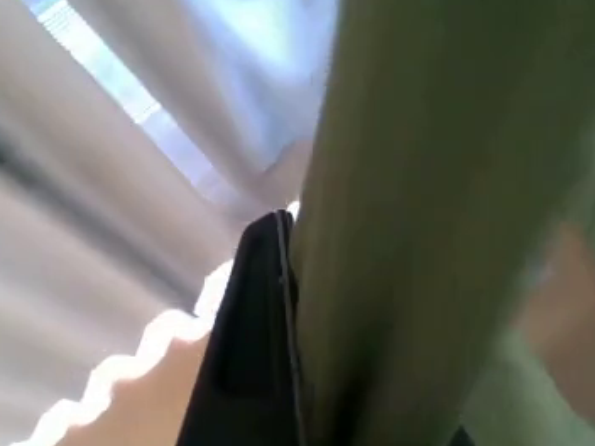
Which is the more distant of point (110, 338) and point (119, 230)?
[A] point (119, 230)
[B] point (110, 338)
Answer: B
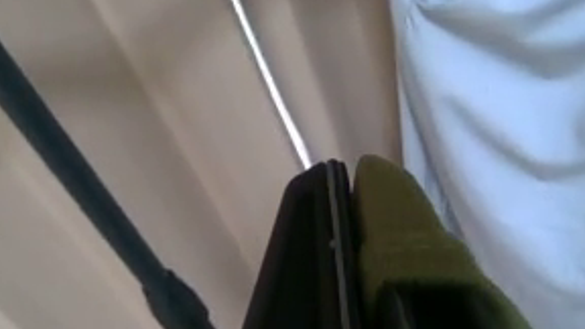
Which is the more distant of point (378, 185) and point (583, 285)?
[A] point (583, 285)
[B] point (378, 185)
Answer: A
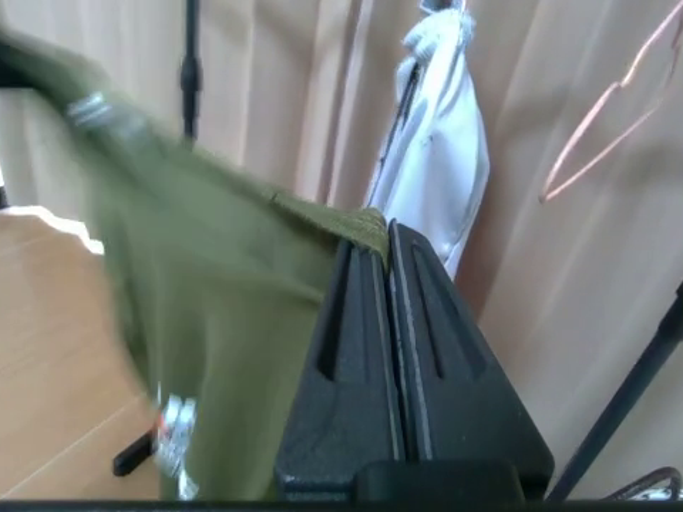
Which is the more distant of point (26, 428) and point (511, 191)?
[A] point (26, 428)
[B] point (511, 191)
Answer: A
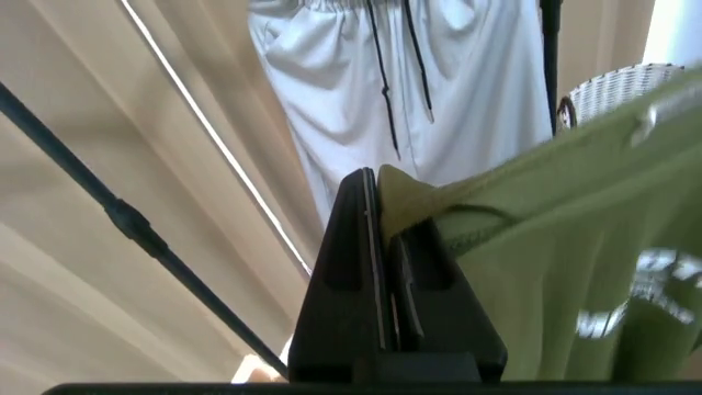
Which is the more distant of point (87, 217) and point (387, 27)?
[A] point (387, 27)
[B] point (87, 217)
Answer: B
